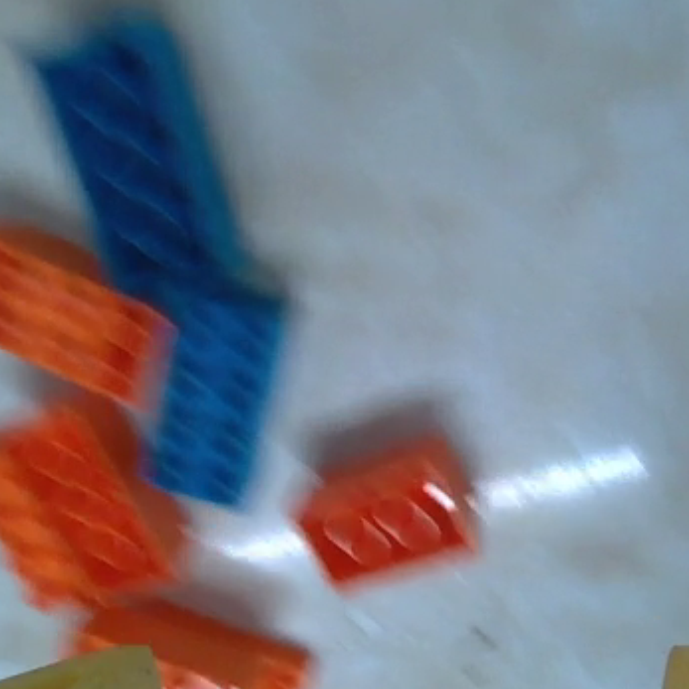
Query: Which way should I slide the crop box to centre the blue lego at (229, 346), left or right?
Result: left
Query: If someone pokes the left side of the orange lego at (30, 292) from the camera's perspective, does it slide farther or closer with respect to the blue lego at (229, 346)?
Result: closer
